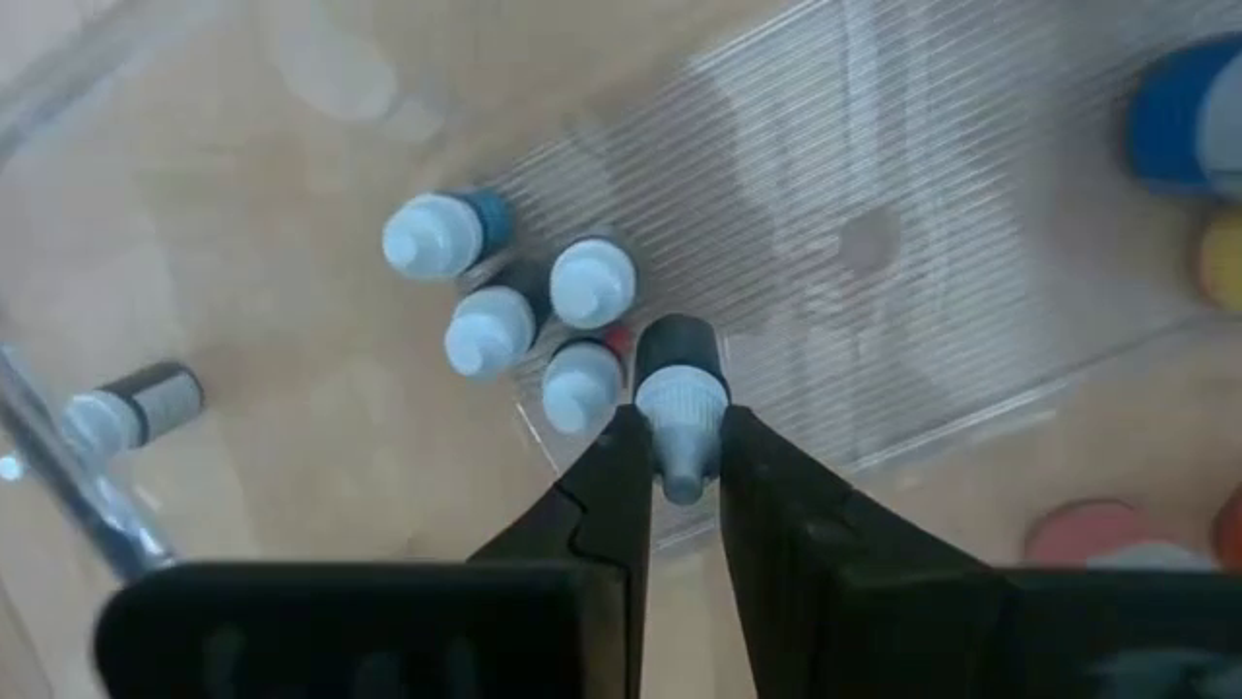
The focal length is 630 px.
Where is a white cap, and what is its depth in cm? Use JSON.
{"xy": [592, 268], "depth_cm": 12.4}
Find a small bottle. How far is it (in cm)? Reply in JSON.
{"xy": [501, 313], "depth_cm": 13.2}
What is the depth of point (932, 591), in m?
0.05
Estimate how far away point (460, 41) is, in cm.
14.9
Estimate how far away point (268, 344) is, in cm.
17.4
